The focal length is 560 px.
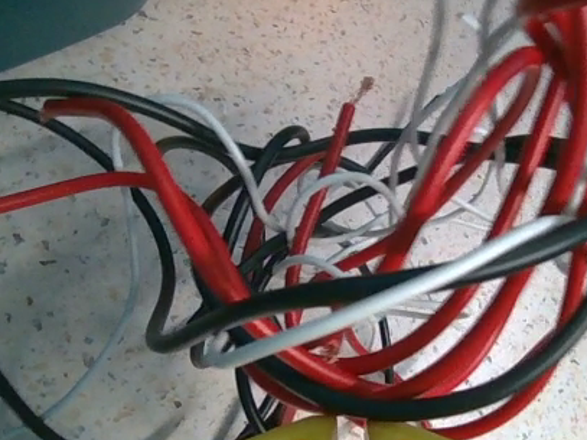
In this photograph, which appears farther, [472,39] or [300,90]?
[472,39]

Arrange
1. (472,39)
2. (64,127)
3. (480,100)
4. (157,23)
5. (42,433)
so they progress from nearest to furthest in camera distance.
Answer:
(480,100), (42,433), (64,127), (157,23), (472,39)

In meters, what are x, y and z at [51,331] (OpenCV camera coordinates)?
(-0.065, 0.030, 0.156)

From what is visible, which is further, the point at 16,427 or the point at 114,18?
the point at 114,18

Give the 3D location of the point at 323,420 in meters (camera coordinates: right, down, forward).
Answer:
(0.005, 0.031, 0.085)

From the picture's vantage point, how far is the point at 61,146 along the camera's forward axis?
0.588 ft

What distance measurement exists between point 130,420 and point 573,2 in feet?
0.474

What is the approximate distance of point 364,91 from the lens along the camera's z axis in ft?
0.839

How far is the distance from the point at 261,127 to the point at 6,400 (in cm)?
12.8

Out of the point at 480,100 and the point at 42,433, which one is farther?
the point at 42,433

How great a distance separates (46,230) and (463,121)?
0.130 m

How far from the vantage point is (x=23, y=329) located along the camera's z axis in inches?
6.01

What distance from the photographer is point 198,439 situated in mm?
161

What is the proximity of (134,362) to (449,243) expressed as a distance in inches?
5.77

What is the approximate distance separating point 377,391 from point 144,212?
109mm

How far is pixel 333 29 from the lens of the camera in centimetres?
26.9

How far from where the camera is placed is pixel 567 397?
9.61 inches

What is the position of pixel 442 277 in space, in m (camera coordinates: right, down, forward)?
(0.018, 0.007, 0.067)

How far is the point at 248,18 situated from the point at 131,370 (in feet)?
0.508

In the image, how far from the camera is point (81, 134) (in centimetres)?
18.4

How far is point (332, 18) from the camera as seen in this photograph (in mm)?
272

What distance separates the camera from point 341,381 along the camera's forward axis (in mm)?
83

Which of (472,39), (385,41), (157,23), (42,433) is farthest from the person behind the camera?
(472,39)
